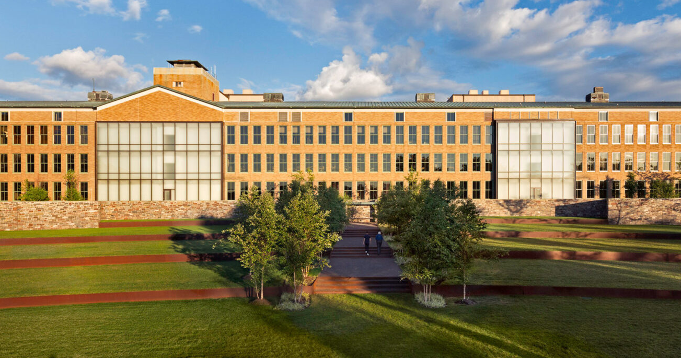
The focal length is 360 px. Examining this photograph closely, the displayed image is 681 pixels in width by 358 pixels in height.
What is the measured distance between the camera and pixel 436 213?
19946mm

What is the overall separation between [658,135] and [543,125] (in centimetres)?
1809

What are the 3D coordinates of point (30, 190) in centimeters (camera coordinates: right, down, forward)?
(-4282, 162, 5207)

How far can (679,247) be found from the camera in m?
29.1

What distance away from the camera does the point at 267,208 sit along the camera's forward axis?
21.2 metres

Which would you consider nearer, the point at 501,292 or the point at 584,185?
the point at 501,292

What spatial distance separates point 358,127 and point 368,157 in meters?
4.75

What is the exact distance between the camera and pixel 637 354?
1273 centimetres

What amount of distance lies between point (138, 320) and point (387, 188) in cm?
4171

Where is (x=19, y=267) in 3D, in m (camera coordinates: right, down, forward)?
(-22.62, 6.29, 26.51)

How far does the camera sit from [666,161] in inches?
2064

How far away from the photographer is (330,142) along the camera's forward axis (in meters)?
55.4

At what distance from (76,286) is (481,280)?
80.9 ft

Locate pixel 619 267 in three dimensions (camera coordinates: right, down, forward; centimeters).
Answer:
(1969, 626, 2399)

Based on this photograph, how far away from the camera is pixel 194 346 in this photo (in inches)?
578

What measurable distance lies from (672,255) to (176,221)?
1959 inches

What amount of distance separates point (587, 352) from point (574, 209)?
44.0 m

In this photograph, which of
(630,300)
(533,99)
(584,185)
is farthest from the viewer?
(533,99)

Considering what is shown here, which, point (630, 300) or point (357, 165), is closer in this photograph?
point (630, 300)

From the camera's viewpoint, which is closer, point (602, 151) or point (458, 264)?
point (458, 264)

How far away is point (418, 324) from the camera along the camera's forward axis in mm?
16265

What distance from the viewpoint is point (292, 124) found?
55446mm

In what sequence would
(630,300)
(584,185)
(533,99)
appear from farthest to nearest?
1. (533,99)
2. (584,185)
3. (630,300)
